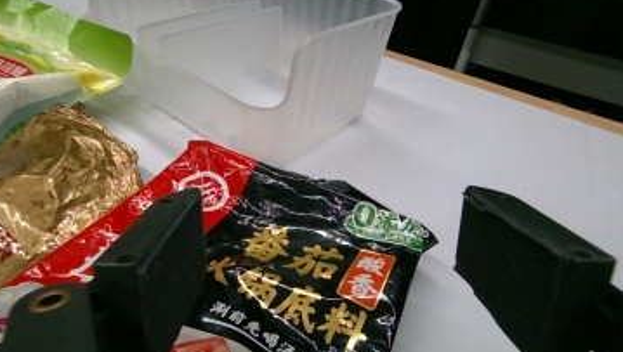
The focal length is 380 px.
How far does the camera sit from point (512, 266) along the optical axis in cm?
7.9

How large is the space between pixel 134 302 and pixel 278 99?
0.955 feet

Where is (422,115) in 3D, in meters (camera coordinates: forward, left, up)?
(0.342, -0.099, 0.054)

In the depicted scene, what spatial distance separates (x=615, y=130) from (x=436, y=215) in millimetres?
252

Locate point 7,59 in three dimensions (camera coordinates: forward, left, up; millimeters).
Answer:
(267, 221, 85)

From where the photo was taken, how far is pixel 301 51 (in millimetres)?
203

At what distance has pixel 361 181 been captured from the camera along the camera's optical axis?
262 mm

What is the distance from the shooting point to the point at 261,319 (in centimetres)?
14.2

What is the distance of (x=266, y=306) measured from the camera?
148 mm

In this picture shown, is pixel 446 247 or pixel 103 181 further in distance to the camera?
pixel 446 247

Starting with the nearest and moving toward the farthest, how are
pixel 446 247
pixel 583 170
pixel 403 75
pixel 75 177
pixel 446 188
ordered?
pixel 75 177
pixel 446 247
pixel 446 188
pixel 583 170
pixel 403 75

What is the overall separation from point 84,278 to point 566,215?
11.21 inches

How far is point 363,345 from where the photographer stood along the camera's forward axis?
5.49 inches

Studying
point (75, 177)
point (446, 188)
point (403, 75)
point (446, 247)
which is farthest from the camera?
point (403, 75)

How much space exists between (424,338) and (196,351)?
10.6 centimetres

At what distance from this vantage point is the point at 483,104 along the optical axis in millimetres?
370

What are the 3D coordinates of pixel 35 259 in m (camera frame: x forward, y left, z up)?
(0.152, 0.115, -0.035)

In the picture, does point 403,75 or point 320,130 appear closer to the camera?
point 320,130

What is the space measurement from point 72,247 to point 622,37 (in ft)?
6.633

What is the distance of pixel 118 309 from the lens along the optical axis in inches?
2.46

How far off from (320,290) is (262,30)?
9.91 inches

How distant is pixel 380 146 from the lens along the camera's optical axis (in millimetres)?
296

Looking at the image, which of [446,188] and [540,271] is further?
[446,188]
